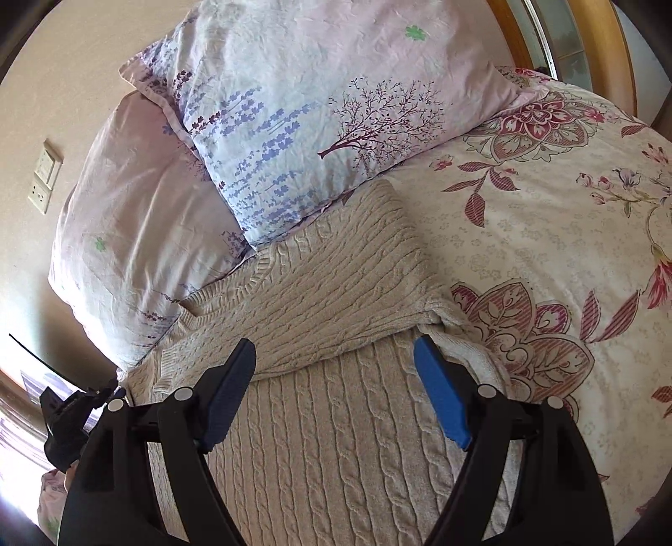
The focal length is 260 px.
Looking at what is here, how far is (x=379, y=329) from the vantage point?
0.161m

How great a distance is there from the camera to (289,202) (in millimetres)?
282

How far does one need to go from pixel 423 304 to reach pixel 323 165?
0.182 meters

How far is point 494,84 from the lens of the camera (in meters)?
0.199

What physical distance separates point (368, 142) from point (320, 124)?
5.2cm

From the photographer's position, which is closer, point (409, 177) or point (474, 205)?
point (474, 205)

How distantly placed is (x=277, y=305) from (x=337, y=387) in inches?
4.38

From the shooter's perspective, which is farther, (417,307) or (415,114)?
(415,114)

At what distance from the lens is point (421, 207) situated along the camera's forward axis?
0.220m

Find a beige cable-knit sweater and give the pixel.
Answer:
(336,302)

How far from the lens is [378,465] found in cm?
11.8

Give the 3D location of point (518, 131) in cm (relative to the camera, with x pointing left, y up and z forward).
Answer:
(-19.7, 15.3, 19.6)

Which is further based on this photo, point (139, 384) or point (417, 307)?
point (139, 384)

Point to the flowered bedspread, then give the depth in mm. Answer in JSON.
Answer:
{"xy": [546, 235], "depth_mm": 132}

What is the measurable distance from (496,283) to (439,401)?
9.7 centimetres

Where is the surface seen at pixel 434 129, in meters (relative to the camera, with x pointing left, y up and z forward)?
(-0.103, 0.148, 0.225)

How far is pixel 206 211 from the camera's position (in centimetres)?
31.7

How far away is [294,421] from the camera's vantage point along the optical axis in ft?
0.536

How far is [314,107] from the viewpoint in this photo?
222mm
